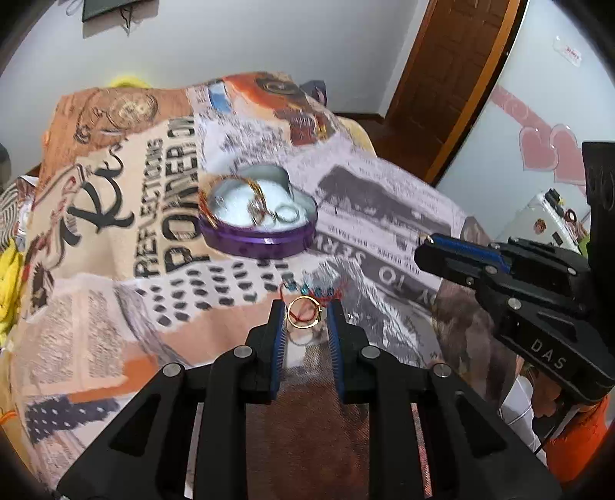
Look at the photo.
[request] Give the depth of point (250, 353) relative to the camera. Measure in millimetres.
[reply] Roughly 78 mm from the viewpoint.
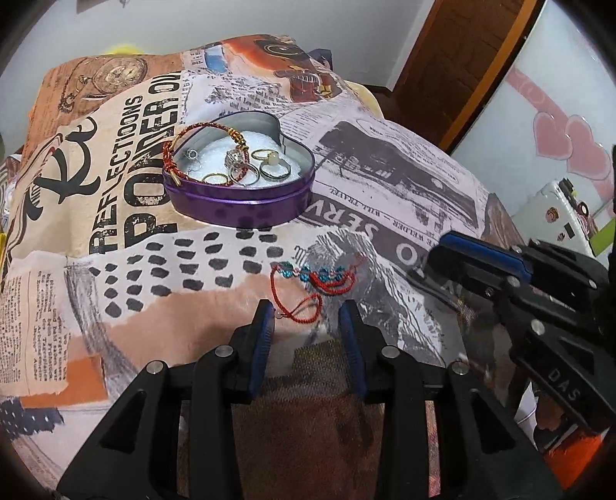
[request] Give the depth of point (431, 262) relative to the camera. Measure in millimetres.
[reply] Roughly 115 mm from the viewpoint.
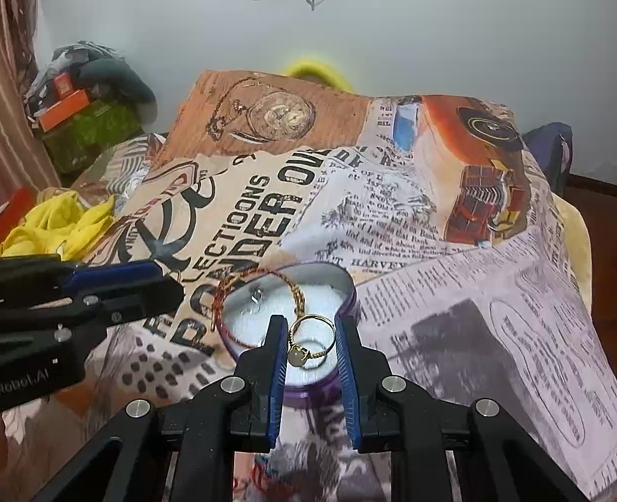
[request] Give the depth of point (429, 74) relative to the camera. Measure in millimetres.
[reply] Roughly 1097 mm from the viewpoint.
